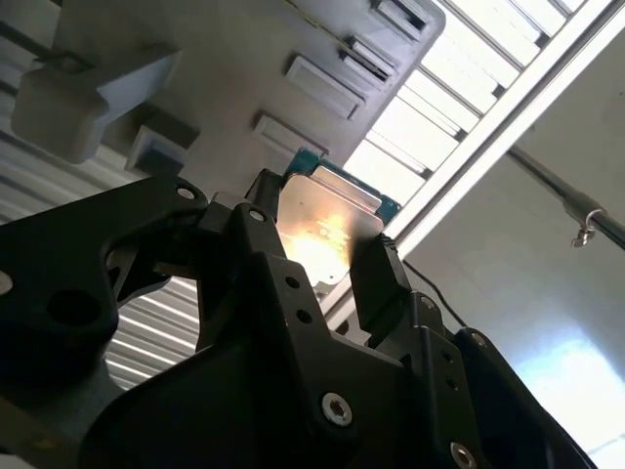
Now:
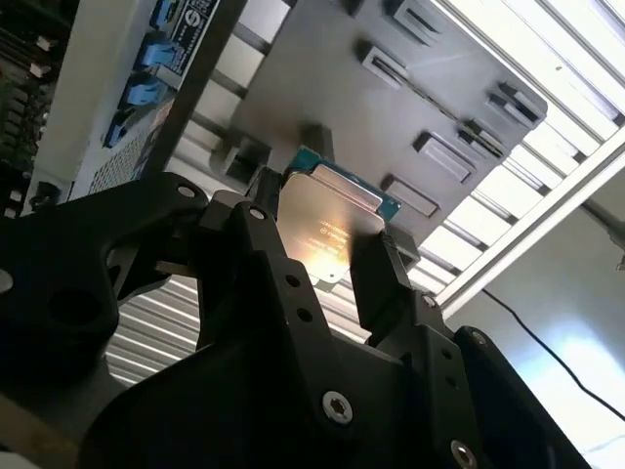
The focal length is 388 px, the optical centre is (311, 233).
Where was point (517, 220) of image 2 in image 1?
[431, 173]
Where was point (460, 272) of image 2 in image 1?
hidden
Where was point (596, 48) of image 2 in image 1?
out of view
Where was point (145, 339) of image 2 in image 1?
hidden
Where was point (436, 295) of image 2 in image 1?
hidden
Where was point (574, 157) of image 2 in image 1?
[493, 93]
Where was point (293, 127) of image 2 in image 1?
[136, 50]
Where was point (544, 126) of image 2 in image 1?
[448, 48]
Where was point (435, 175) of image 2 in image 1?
[319, 112]
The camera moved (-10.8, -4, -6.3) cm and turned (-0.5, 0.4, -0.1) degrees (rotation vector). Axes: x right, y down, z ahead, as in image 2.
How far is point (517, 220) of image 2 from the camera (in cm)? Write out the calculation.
In image 1: (431, 173)
Lens distortion: small
Without the rotation = (431, 173) rotated by (0.5, -0.4, 0.1) degrees = (428, 170)
Shift in x = 428 - 517 = -89 px
Pixels from centre = 428 - 311 = 117 px
Depth = (focal length * move right - pixels from centre * move ahead) / shift = (388 * (-10.8) - 117 * (-6.3)) / (-89) = (-4190.4 - (-737.1)) / (-89) = -3453.3 / (-89) = 38.8 cm
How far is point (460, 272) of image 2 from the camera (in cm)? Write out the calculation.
In image 1: hidden, so can't triangulate
Estimated depth ≈ 42.6 cm
